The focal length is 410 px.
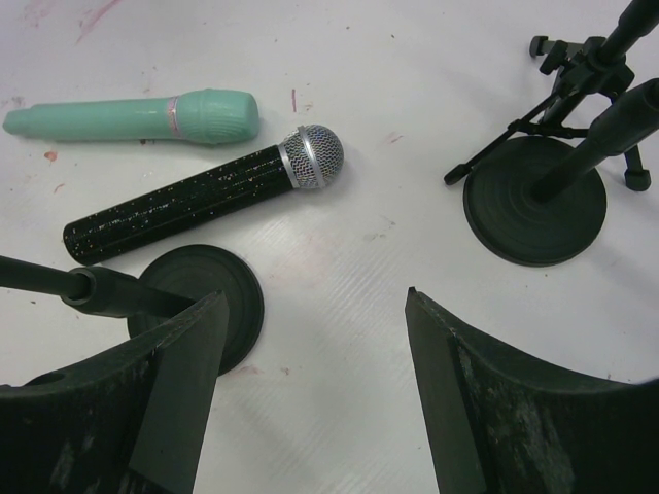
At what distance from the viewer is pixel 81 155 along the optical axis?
14.66 inches

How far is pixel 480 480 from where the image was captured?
0.078 m

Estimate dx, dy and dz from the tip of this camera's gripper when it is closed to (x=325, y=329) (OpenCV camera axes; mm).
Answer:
(1, 44, 172)

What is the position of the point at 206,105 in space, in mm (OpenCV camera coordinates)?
(-103, -117, 328)

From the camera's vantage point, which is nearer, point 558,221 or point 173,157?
point 558,221

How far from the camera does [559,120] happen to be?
310 mm

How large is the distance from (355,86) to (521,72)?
0.150 metres

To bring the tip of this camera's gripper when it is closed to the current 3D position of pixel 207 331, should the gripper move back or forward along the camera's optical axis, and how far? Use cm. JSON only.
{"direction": "back", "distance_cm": 2.4}

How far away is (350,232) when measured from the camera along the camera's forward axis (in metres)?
0.338

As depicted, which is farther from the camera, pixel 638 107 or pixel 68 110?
pixel 68 110

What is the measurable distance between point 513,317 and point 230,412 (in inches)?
9.14

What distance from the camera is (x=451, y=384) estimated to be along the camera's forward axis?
0.095 metres

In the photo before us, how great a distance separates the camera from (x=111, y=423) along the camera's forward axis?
72 mm

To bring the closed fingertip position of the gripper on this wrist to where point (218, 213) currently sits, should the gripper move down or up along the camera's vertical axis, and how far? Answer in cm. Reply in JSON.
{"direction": "up", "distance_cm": 4.8}

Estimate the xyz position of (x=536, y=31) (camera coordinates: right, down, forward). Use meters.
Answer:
(0.190, -0.202, 0.371)

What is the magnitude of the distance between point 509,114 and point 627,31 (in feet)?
0.428

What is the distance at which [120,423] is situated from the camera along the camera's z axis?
75mm

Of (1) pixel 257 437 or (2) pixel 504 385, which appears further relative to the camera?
(1) pixel 257 437

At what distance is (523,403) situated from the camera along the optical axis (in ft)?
0.195

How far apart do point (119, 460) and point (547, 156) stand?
1.142 feet

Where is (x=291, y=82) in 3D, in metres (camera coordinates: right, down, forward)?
(-0.038, -0.155, 0.375)

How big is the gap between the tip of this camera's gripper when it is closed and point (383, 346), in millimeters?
182

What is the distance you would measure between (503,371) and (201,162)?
13.33 inches

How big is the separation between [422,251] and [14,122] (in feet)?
1.241

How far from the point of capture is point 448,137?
0.352 m

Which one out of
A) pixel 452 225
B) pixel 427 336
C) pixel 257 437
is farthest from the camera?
pixel 452 225

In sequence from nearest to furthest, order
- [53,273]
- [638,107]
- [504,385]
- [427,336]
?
1. [504,385]
2. [427,336]
3. [53,273]
4. [638,107]
